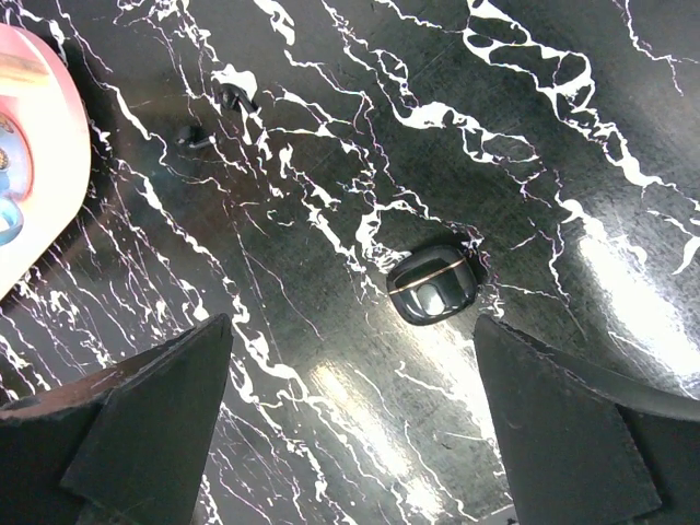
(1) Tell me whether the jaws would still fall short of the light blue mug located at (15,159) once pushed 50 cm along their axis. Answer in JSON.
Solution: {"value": false}
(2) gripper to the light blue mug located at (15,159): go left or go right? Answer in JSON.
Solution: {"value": "left"}
